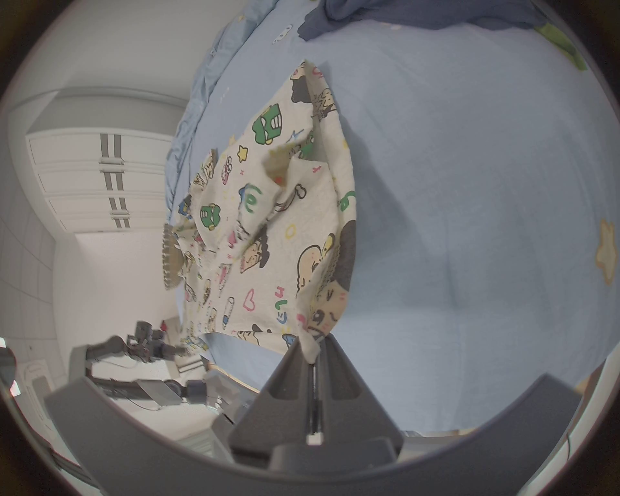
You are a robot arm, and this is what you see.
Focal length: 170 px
Please compare the point at <452, 168> and the point at <358, 250> and say which is nearer to the camera. It's the point at <452, 168>.
Camera distance of the point at <344, 184>? Depth: 9.7 cm.
Need depth of the point at <347, 160> from the camera. The point at <347, 160> sits about 9.8 cm away.
Guess how far the point at <366, 159> is from the lens. Roughly 10.3 cm from the viewpoint.
what depth is the point at <384, 276> at It's roughly 9.9 cm from the lens.
So how far away from us is the point at <222, 220> in this picture? Roughly 22.7 cm.
The point at <366, 159> is how far from the point at <452, 168>? 5.5 cm or so.
If I drew a straight line from the point at <384, 276> to the point at <344, 184>, how long would it be? ~6.2 cm
